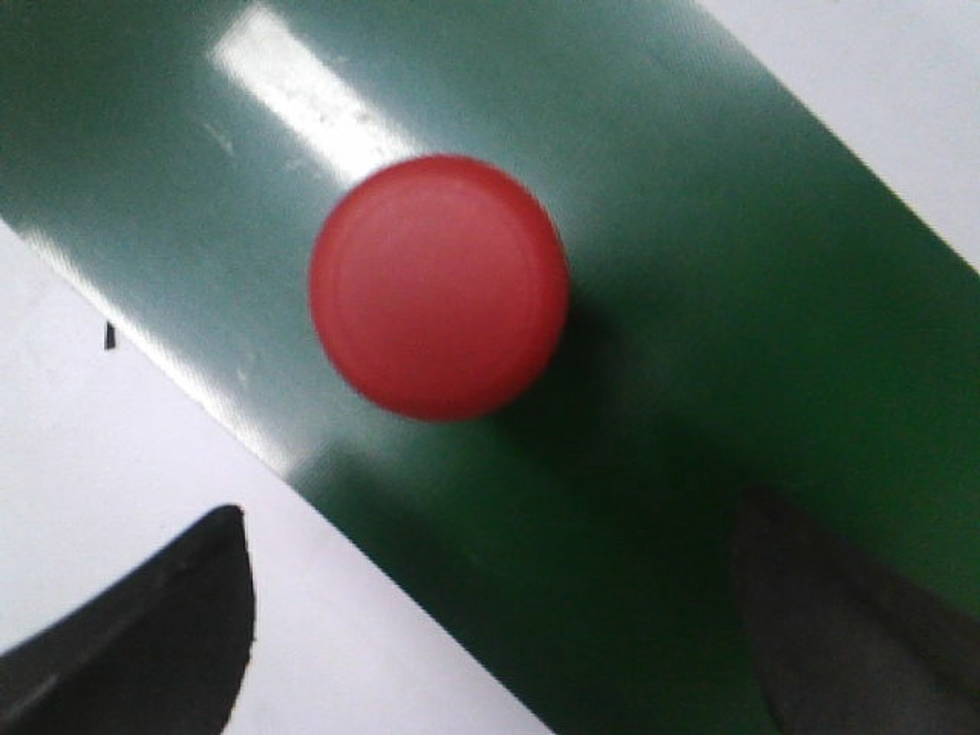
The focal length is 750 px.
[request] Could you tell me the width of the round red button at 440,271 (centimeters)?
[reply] 3.3
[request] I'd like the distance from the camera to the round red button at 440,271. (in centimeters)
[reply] 9.5
